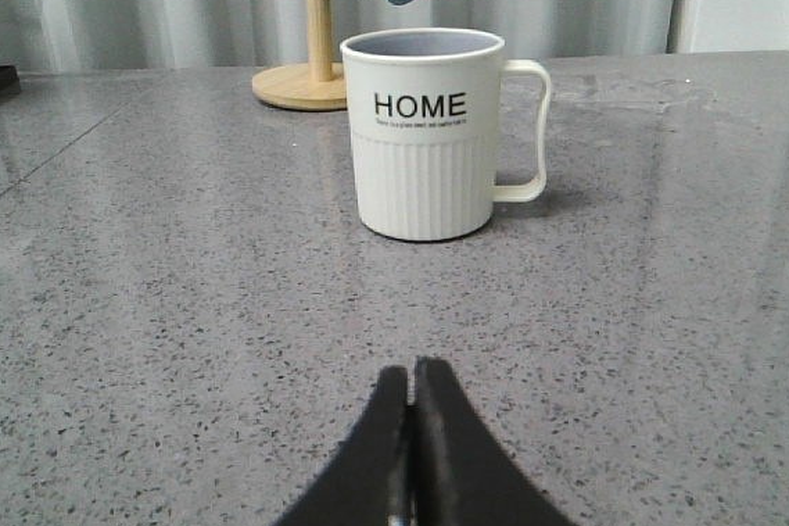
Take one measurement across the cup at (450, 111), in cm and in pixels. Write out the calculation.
Real size: about 10.9 cm
Opposite edges: (441, 27), (463, 233)
Size in the image = sqrt((463 - 441)^2 + (233 - 27)^2) = 207 px
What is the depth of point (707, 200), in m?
0.384
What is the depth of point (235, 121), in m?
0.575
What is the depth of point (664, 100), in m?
0.578
